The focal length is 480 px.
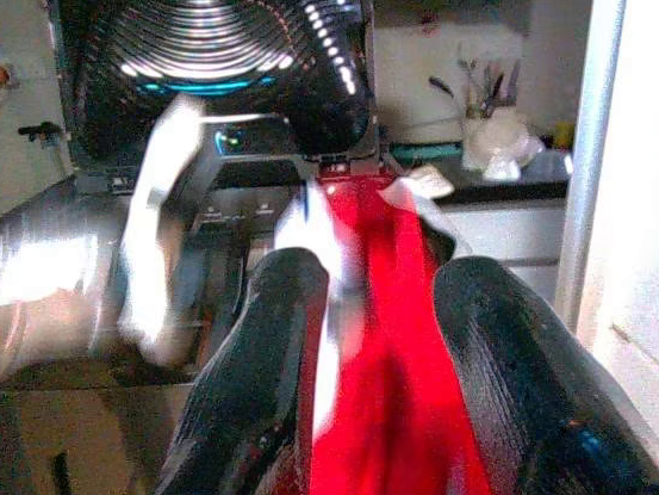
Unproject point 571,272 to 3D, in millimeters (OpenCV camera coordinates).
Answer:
(193, 20, 379)

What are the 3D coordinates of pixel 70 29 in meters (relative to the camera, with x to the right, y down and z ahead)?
(-0.358, -0.302, 0.669)

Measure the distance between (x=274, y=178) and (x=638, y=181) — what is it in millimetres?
553

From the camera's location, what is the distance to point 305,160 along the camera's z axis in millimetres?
752

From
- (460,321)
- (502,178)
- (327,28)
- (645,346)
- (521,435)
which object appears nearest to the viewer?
(521,435)

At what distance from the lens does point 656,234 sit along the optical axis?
0.293 meters

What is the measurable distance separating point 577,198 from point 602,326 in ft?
0.318

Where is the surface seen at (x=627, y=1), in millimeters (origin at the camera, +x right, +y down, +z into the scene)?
(186, -153, 292)

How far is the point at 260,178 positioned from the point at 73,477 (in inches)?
18.38

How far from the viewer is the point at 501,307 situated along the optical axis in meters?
0.077

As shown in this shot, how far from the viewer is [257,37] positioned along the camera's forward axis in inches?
26.39

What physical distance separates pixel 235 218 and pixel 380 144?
266 millimetres

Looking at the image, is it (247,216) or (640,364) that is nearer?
(640,364)

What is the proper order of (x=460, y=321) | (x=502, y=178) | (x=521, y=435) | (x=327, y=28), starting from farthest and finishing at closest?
(x=502, y=178)
(x=327, y=28)
(x=460, y=321)
(x=521, y=435)

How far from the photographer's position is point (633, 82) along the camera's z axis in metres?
0.297

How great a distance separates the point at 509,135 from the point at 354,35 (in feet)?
1.650

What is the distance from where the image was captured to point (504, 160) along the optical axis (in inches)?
39.96

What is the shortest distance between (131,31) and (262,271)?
0.704m

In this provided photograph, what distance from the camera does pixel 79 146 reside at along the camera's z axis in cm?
71.6

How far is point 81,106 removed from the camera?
0.696 metres

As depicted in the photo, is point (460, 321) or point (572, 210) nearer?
point (460, 321)

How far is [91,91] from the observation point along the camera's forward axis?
0.689 m

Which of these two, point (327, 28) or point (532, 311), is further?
point (327, 28)
